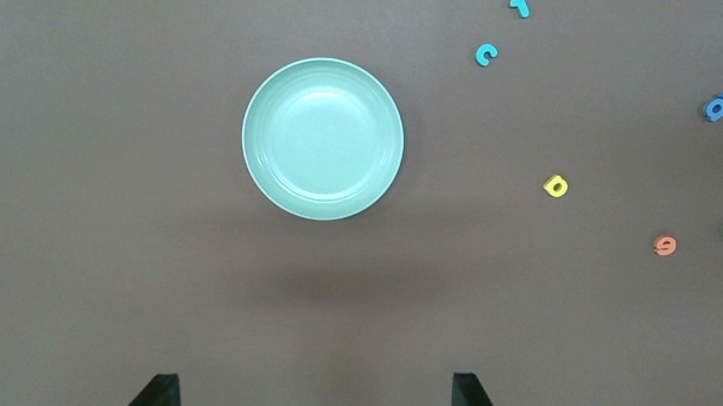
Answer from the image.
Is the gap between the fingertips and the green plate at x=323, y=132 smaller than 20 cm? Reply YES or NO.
NO
